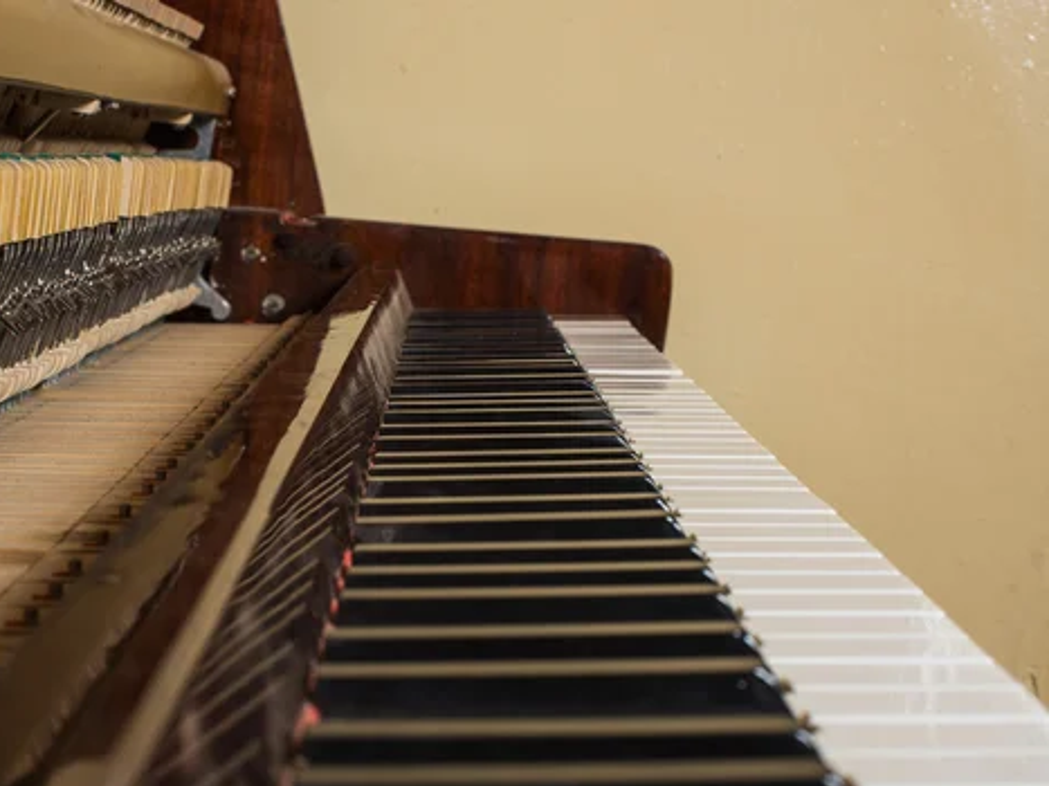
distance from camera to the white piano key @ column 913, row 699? ~46.3 cm
